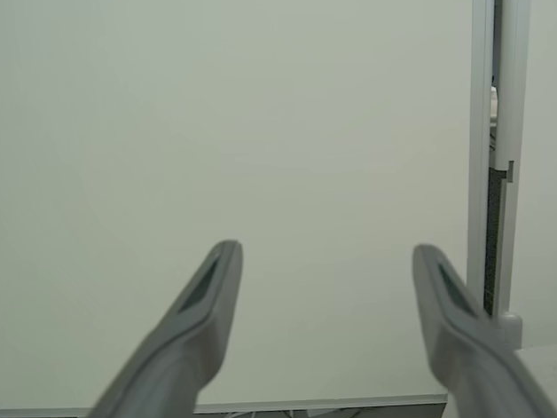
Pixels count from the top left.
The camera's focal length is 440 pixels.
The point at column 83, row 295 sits 787mm from the camera.
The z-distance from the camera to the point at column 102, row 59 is 674mm.
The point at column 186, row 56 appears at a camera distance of 654mm.
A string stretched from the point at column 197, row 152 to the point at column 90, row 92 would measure 178mm.
